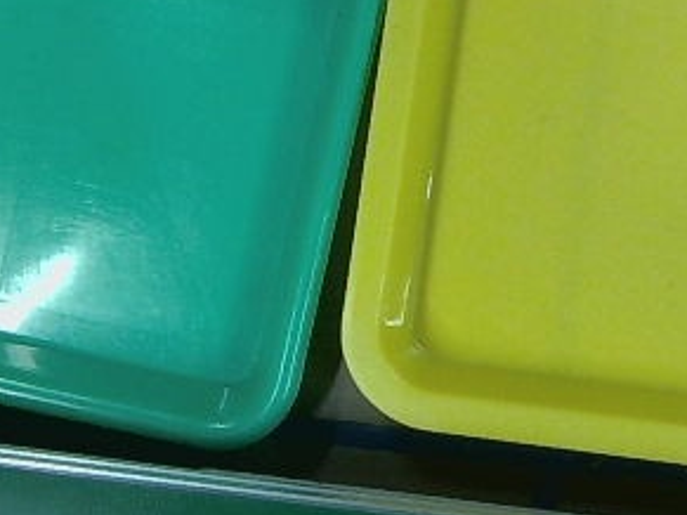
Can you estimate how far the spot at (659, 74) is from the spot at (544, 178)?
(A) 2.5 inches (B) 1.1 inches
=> A
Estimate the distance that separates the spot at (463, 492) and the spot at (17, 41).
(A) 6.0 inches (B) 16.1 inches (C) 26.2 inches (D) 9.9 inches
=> D
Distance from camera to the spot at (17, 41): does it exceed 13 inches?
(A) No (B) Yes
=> B
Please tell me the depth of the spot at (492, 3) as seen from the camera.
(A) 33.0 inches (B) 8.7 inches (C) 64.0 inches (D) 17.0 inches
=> D
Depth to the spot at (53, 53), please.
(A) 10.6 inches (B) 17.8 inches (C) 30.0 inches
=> B
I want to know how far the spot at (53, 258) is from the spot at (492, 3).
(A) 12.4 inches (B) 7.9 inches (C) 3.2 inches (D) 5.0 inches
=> B
